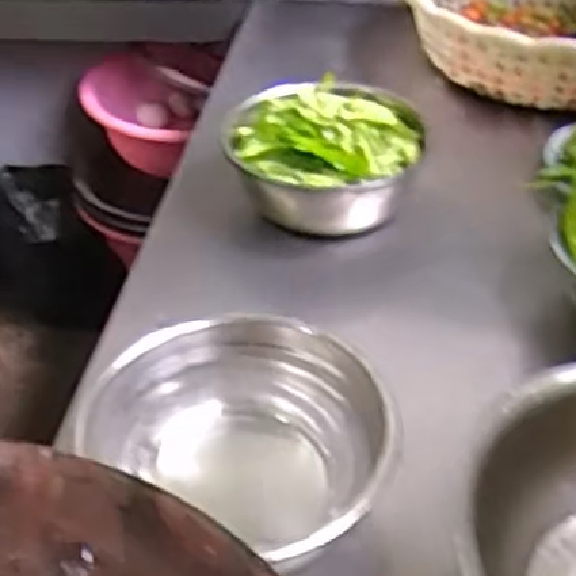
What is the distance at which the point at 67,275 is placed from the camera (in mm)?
1696

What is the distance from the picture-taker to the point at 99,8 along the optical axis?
1.289 m

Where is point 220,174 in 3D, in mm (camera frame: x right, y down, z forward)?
(-67, -112, 921)

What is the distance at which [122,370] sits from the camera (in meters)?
0.617

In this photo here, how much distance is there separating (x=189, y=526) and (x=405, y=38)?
0.870m

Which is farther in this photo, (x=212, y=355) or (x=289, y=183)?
(x=289, y=183)

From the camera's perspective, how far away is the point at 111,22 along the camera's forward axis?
4.314 feet

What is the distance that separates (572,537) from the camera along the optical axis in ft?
2.007

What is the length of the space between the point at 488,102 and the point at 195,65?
51.1cm

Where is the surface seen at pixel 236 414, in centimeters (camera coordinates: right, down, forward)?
(-3.5, 8.4, 64.0)

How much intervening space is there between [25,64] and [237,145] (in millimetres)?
768

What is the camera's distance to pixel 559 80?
37.98 inches

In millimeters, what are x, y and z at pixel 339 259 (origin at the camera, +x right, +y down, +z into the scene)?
(45, -25, 832)

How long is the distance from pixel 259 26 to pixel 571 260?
2.170 ft

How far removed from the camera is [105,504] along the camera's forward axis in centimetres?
40.9

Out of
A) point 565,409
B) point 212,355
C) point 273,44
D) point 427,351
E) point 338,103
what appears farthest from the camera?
point 273,44

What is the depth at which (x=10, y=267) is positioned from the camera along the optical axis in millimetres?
1689

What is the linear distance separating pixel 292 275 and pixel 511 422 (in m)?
0.298

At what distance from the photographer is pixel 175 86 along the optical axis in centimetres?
146.5

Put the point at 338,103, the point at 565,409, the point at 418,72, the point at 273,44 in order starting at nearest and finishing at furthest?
the point at 565,409 → the point at 338,103 → the point at 418,72 → the point at 273,44

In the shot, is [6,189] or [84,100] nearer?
[84,100]

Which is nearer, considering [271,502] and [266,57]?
[271,502]

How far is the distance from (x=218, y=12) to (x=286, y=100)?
0.461 meters
